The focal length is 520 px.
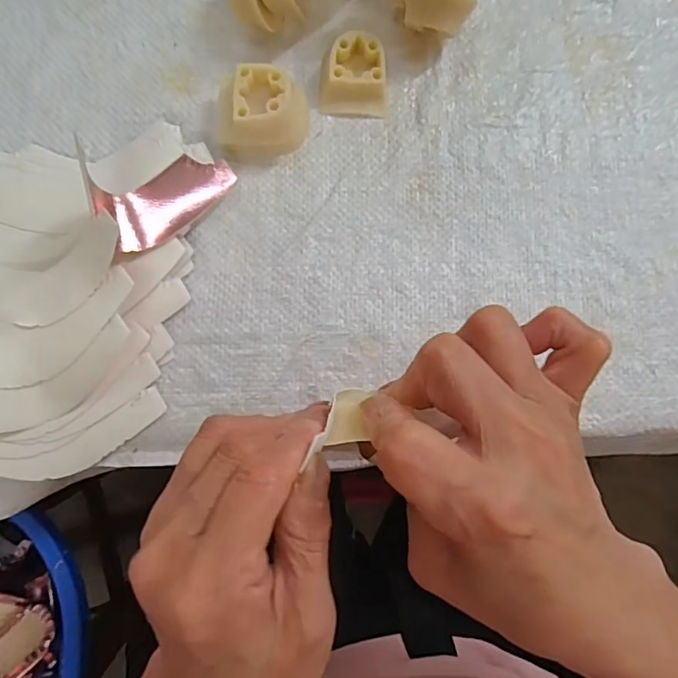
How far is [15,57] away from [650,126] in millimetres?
365

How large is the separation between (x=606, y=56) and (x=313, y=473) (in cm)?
30.7

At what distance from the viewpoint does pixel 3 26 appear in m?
0.284

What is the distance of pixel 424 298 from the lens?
283mm

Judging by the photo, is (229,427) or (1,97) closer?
(229,427)

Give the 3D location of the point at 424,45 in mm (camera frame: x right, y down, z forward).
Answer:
(50, -172, 304)

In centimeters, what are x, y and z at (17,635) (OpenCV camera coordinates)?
(-23.2, 21.3, 36.3)

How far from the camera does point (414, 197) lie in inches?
11.51

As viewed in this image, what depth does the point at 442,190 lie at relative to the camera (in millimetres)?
294

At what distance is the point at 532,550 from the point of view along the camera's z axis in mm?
157

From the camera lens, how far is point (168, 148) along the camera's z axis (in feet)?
0.884

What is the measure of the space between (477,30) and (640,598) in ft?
0.990

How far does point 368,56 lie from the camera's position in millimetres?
289

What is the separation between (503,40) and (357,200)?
135mm

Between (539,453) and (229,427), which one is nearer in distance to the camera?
(539,453)

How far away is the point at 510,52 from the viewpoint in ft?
1.018

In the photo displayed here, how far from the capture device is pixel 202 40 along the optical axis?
0.294 meters

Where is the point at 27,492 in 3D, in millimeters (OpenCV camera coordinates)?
(-171, 84, 278)

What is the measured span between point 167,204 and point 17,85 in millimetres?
118

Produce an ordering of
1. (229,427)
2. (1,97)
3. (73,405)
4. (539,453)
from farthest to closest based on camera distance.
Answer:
(1,97)
(73,405)
(229,427)
(539,453)

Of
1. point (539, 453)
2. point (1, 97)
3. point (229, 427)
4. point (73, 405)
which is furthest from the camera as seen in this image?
point (1, 97)
